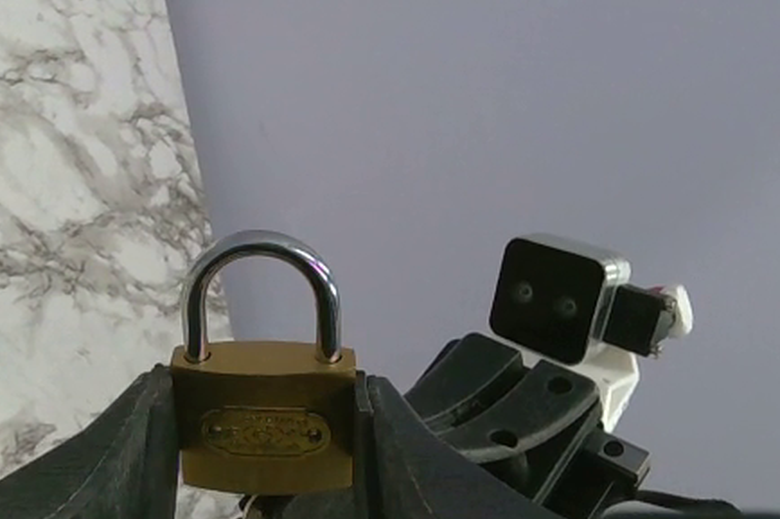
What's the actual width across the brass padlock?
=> 3.6 centimeters
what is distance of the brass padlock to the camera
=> 14.0 centimeters
